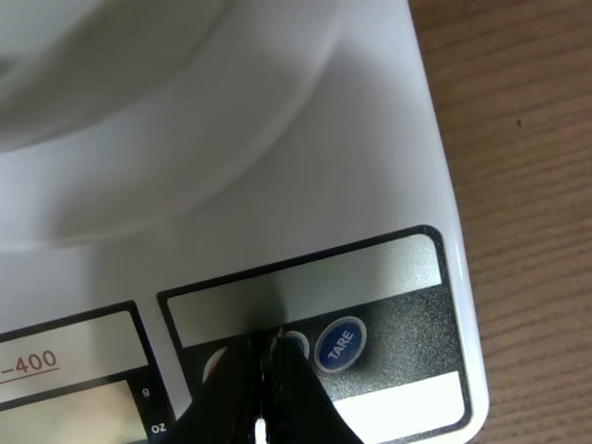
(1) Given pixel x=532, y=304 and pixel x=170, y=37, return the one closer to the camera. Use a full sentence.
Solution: Of pixel x=532, y=304 and pixel x=170, y=37, the one in front from the camera's view is pixel x=170, y=37.
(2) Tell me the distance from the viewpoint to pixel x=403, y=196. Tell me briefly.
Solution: The range from the camera to pixel x=403, y=196 is 9.4cm.
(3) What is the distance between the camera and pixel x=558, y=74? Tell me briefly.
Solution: In this image, the depth of pixel x=558, y=74 is roughly 11.8cm.
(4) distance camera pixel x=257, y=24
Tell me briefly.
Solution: Pixel x=257, y=24 lies at roughly 8.3cm from the camera.
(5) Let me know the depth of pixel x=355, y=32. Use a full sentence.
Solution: From the look of it, pixel x=355, y=32 is 8.7cm from the camera.
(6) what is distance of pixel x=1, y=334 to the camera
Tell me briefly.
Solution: The distance between the lens and pixel x=1, y=334 is 9.0cm.
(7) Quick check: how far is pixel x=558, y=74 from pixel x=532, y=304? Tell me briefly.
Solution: The distance of pixel x=558, y=74 from pixel x=532, y=304 is about 6.6cm.
